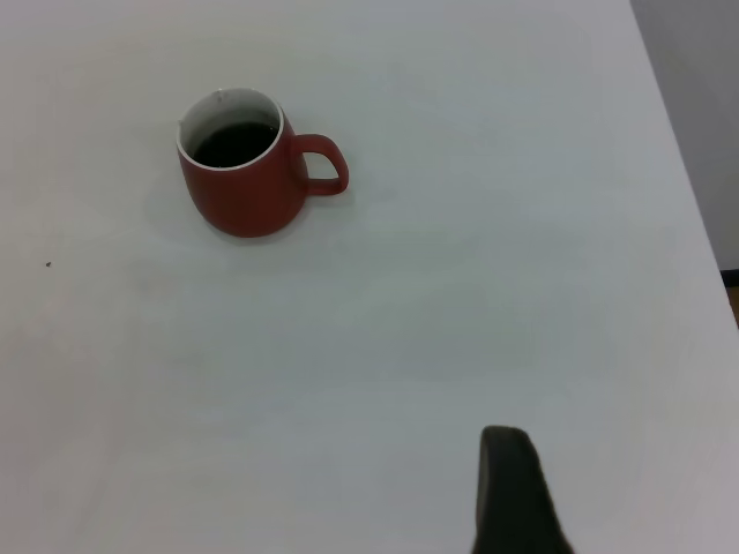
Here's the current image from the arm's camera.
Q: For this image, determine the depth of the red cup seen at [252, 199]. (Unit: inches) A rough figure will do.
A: Maybe 21 inches.
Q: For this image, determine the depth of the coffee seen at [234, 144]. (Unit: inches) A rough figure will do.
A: Maybe 23 inches.
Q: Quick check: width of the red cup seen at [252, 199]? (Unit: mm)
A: My estimate is 93 millimetres.
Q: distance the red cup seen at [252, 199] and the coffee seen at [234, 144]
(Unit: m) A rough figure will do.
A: My estimate is 0.08 metres.
